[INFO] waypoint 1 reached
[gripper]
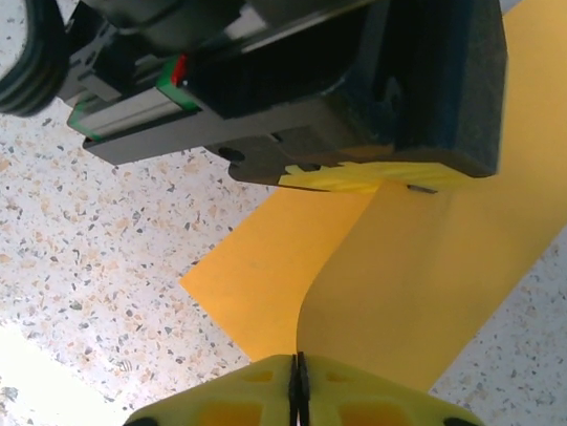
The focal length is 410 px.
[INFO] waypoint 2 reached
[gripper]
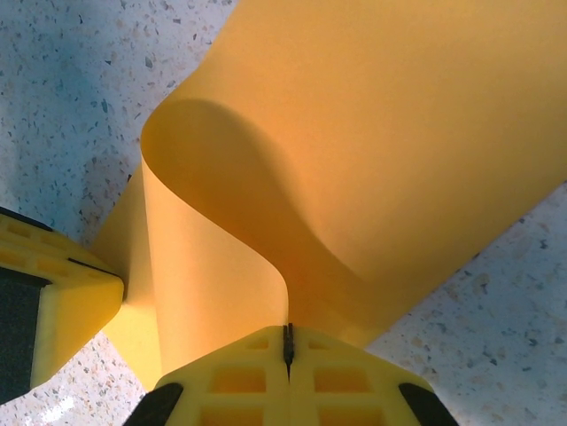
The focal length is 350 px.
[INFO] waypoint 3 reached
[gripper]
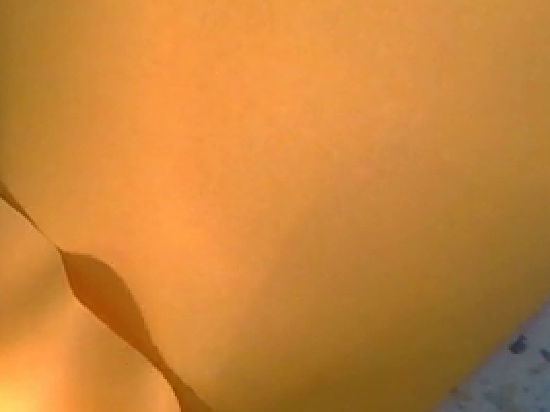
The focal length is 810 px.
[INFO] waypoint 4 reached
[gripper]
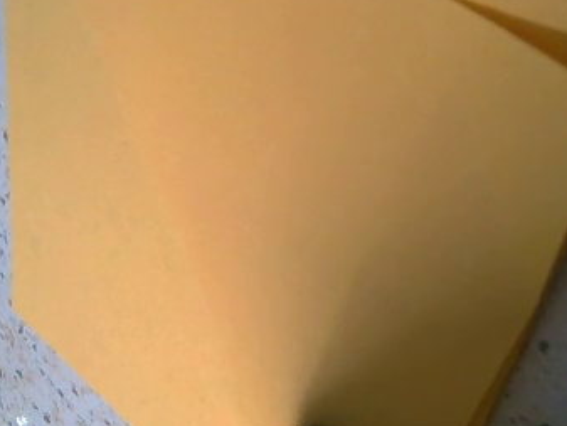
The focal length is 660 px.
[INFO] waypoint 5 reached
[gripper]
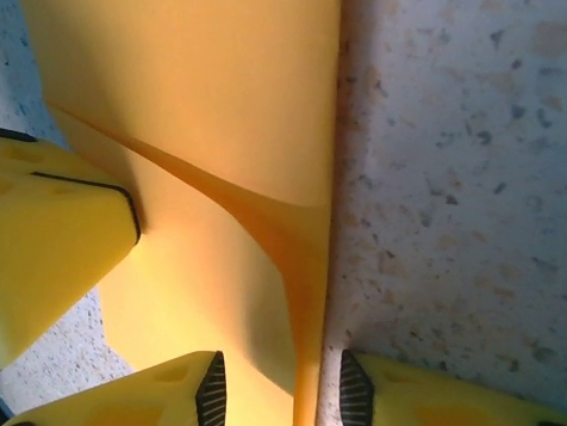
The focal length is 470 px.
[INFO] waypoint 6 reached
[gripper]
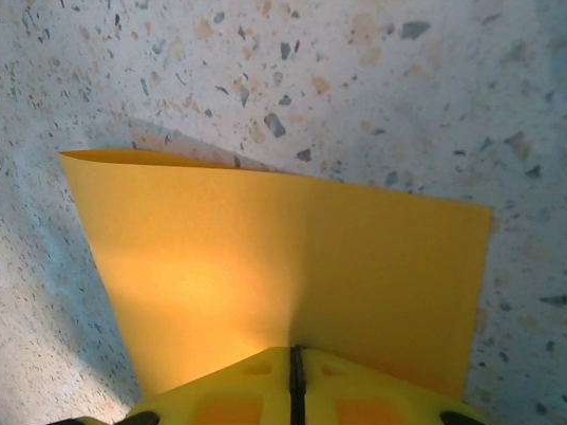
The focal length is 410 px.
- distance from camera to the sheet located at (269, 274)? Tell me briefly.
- Roughly 3.3 in from the viewpoint.
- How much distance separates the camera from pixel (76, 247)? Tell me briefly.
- It's 5.6 in away.
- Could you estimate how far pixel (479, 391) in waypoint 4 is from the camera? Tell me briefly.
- 2.7 in, roughly.
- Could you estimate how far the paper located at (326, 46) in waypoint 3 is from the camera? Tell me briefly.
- About 3.2 in from the camera.
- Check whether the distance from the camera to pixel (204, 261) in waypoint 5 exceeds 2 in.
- yes
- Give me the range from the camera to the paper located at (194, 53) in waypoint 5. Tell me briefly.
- That's 3.5 in.
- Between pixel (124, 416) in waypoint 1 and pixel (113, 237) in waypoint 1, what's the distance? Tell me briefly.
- The distance is about 2.7 in.
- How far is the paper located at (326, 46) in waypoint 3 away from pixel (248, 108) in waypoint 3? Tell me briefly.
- Approximately 0.4 in.
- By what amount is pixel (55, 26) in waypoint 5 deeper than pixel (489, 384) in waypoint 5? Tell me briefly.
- 1.8 in, approximately.
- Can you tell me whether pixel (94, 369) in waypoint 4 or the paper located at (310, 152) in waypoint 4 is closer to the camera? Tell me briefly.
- The nearer one is the paper located at (310, 152) in waypoint 4.
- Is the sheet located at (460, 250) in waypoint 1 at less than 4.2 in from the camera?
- no
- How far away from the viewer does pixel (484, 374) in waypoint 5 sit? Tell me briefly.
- Pixel (484, 374) in waypoint 5 sits about 2.9 in away.
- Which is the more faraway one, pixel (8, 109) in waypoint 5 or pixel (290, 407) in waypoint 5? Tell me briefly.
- Pixel (8, 109) in waypoint 5 lies farther out.
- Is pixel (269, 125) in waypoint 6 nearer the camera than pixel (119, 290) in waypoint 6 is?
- yes
